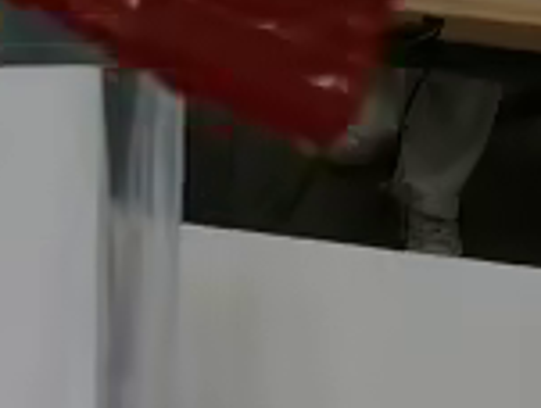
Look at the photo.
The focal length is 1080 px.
* **the surface at (453,73) depth:** 107 cm
* **the surface at (98,252) → the surface at (84,327) length:** 4 cm
* **camera depth of the surface at (98,252):** 43 cm
* **range the surface at (453,73) to the surface at (30,348):** 75 cm
* **lens-to-surface at (84,327) distance:** 40 cm
* **the surface at (30,348) distance from lens:** 39 cm
